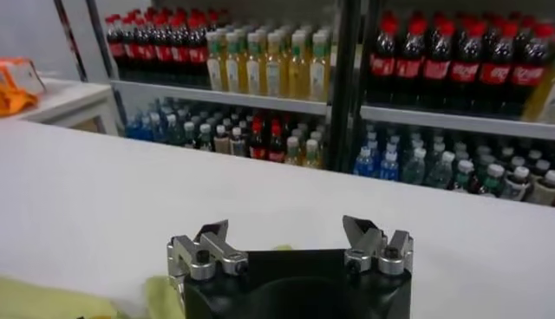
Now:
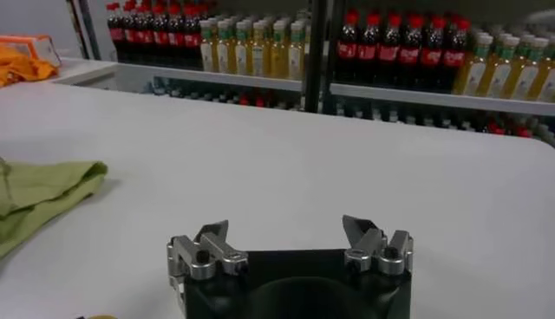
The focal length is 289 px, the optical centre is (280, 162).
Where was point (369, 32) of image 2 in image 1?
[412, 43]
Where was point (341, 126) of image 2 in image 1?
[385, 200]
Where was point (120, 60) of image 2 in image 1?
[122, 78]
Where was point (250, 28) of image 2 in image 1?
[264, 40]
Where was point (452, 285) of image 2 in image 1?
out of view
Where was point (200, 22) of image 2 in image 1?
[207, 35]
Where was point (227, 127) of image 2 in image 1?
[217, 204]
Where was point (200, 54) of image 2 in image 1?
[207, 71]
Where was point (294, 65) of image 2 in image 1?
[316, 83]
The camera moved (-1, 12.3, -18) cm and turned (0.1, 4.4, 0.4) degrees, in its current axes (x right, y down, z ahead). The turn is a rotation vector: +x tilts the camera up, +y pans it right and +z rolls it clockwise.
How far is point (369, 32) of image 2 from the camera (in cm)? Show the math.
In image 1: (412, 43)
Lens distortion: small
Corrected for the turn = (412, 43) rotated by (-0.1, -4.4, -0.4) degrees = (385, 46)
Parallax in x = 385 - 369 = 16 px
Pixels from centre = 385 - 280 = 105 px
Depth = (focal length * move right - pixels from centre * move ahead) / parallax = (289 * (-1) - 105 * (-18)) / 16 = (-289 - (-1890)) / 16 = 1601 / 16 = 100.1 cm
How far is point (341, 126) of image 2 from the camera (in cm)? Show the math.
In image 1: (385, 200)
Lens distortion: small
Corrected for the turn = (385, 200) rotated by (-0.1, -4.4, -0.4) degrees = (361, 199)
Parallax in y = 199 - 126 = 73 px
Pixels from centre = 199 - 162 = 37 px
Depth = (focal length * move down - pixels from centre * move ahead) / parallax = (289 * 12.3 - 37 * (-18)) / 73 = (3554.7 - (-666)) / 73 = 4220.7 / 73 = 57.8 cm
